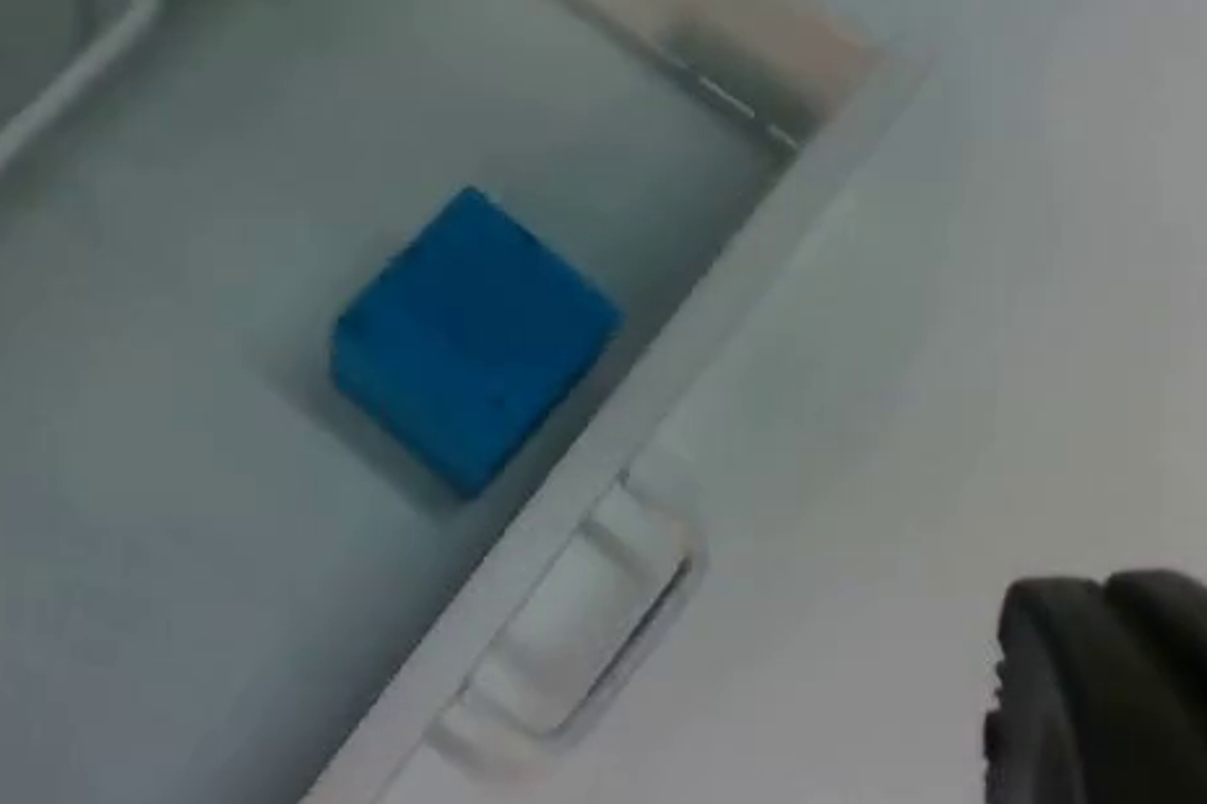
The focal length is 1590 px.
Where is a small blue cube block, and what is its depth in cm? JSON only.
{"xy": [477, 329], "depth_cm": 37.6}
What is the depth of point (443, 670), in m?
0.33
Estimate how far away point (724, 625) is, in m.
0.40
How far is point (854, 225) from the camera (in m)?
0.45
